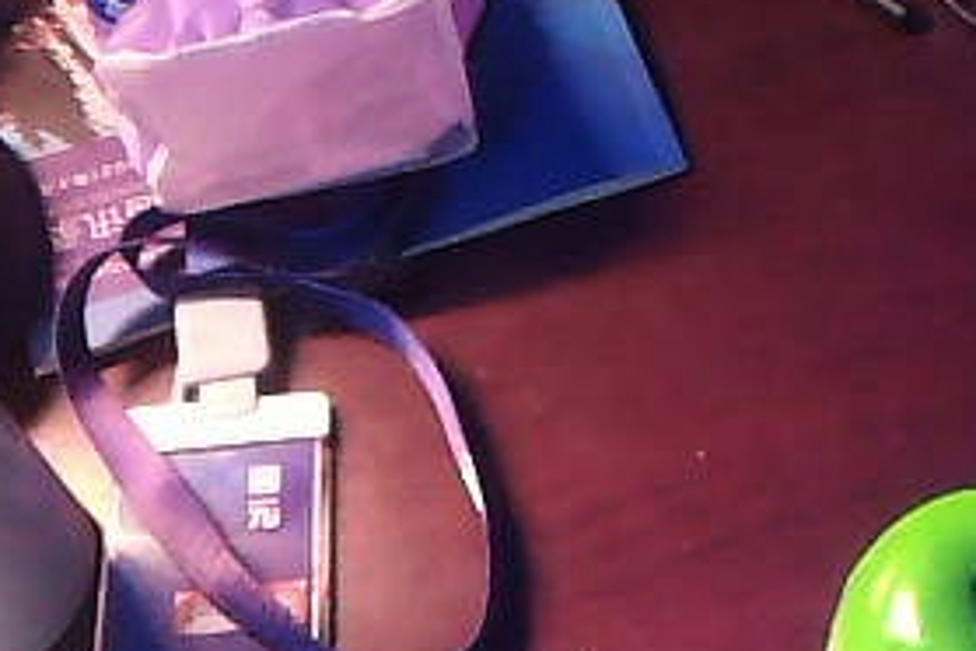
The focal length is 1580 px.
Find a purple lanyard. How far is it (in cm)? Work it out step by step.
Location: (183, 519)
Edge pixels: (168, 555), (423, 348)
Size in the image = √((423 - 168)² + (555 - 348)²) = 328 px
Physical size ≈ 9.0 cm
Depth = focal length · physical size / size in the image = 1580 · 9.0 / 328 = 43.4 cm
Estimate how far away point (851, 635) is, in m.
0.351
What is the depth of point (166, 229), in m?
0.484
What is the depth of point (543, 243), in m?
0.492
